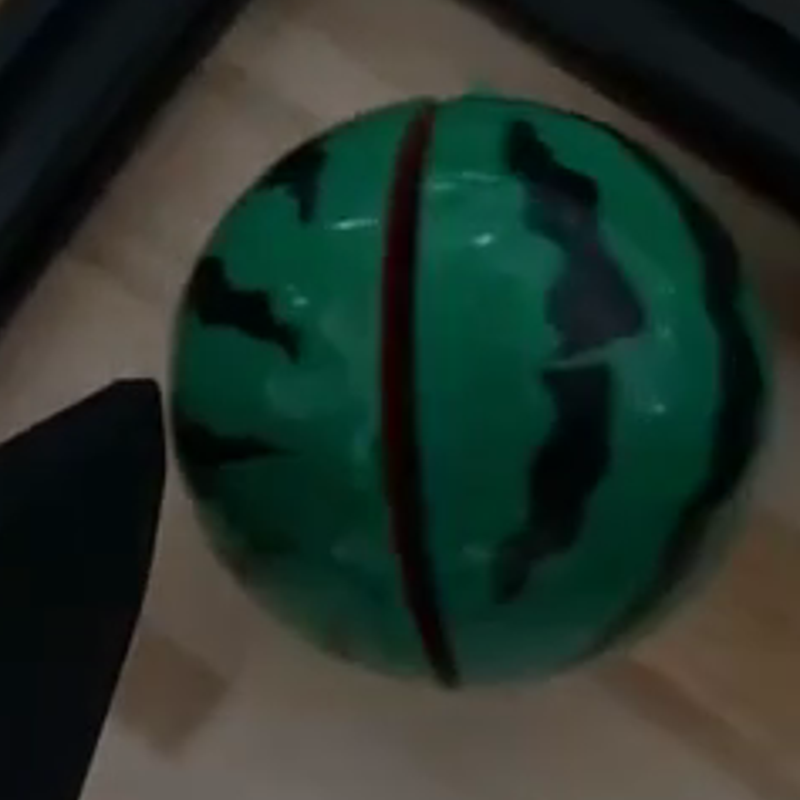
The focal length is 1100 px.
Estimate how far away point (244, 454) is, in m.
0.10
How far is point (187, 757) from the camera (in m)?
0.15
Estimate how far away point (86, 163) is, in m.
0.15
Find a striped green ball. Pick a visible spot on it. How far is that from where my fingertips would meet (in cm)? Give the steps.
Where the fingertips would meet: at (517, 443), depth ~ 11.0 cm
Striped green ball: at (474, 386), depth ~ 9.8 cm
Ahead = object depth - fingertip depth = 9.8 - 11.0 = -1.2 cm
Right of the fingertips ~ -0.5 cm
Down from the fingertips ~ -0.7 cm
Straight-line distance = sqrt(ahead**2 + right**2 + down**2) = sqrt((-1.2)**2 + (-0.5)**2 + (-0.7)**2) = 1.5 cm
